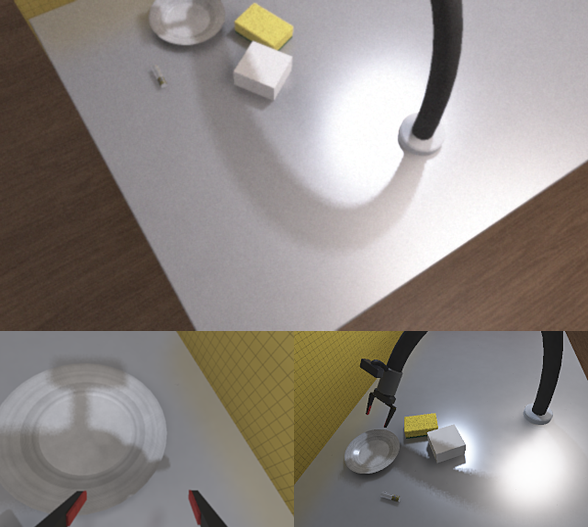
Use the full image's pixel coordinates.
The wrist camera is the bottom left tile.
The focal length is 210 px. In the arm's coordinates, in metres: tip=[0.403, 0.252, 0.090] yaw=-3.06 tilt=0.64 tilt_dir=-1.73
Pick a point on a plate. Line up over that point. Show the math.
Plate: at (77, 438)
Spot straight below the gripper: (131, 504)
Error right in the picture: about -0.058 m
Error up in the picture: about 0.062 m
Picture right, in the arm's axes = (cos(yaw), sin(yaw)) = (cos(-3.06), sin(-3.06)) = (-0.997, -0.082)
Picture up, in the arm's axes = (-sin(yaw), cos(yaw)) = (0.082, -0.997)
Move = error right * picture right + error up * picture up = -0.058 * (-0.997, -0.082) + 0.062 * (0.082, -0.997) = (0.063, -0.057) m
Target = tip + move = (0.403, 0.252) + (0.063, -0.057) = (0.466, 0.195) m
Length of the move = sqrt(0.063^2 + (-0.057)^2) = 0.085 m
Lined up before the move (within 0.02 m)? 0.085 >= 0.02, so no
